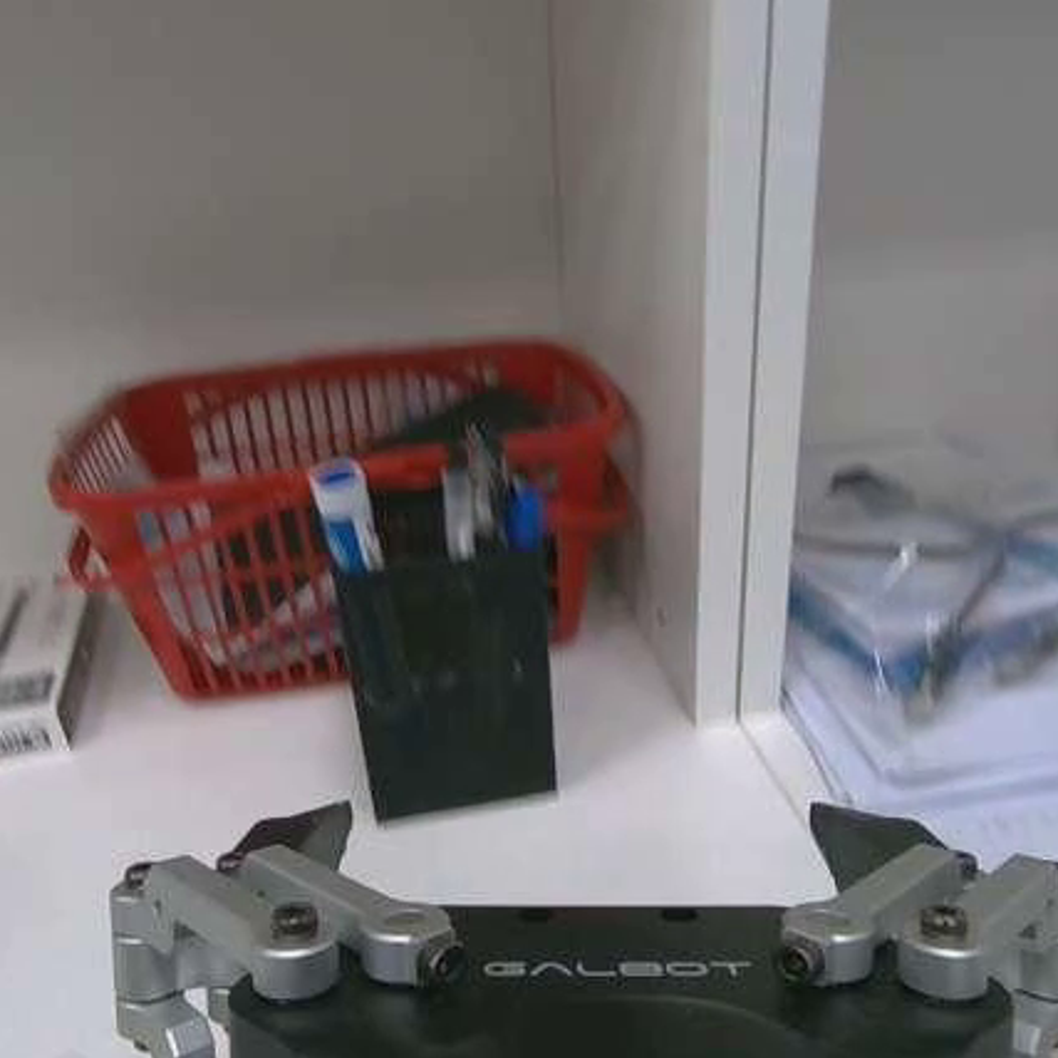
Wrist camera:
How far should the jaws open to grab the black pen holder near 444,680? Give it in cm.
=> It's about 6.9 centimetres across.
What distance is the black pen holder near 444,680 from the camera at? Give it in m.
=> Approximately 0.345 metres.
